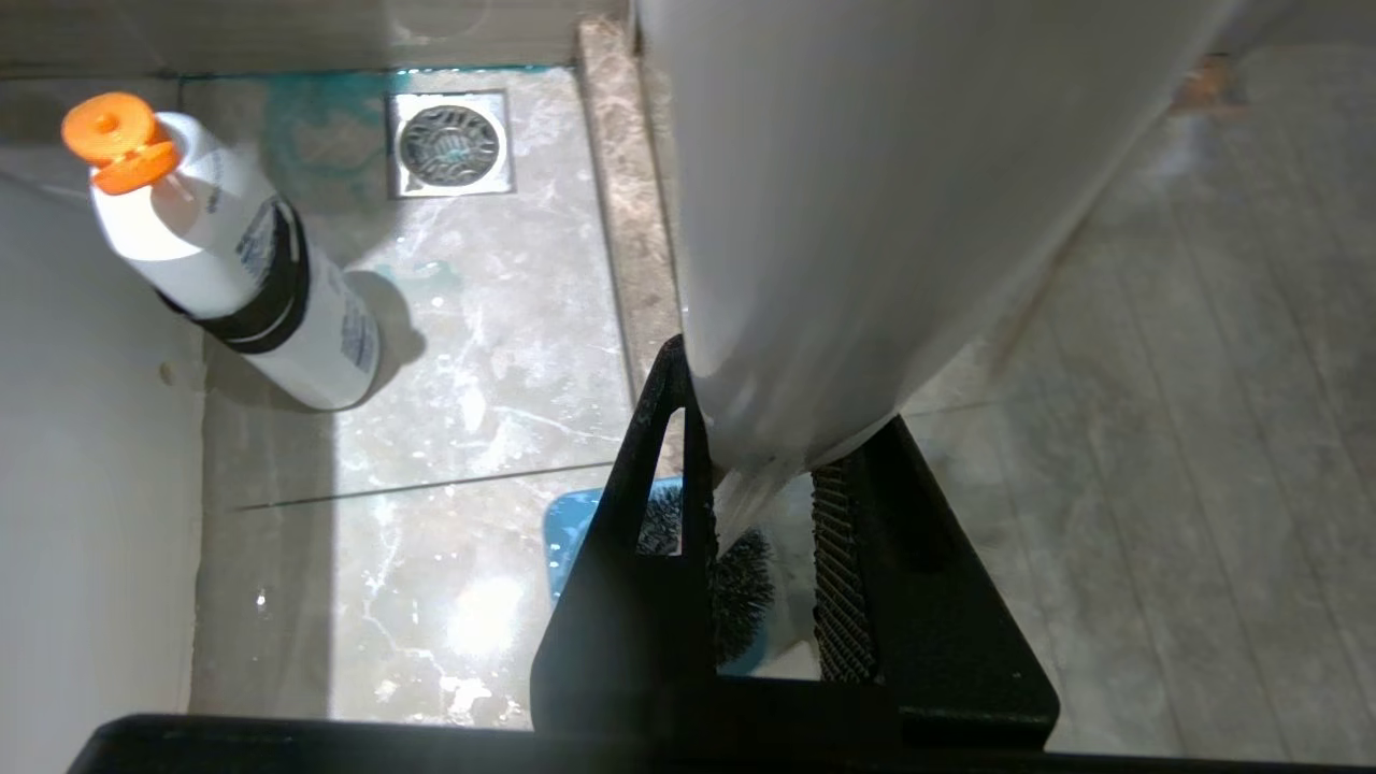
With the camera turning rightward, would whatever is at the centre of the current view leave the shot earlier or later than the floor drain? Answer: Later
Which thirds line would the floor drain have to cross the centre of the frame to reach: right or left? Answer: Right
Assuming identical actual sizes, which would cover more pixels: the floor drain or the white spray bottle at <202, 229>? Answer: The white spray bottle
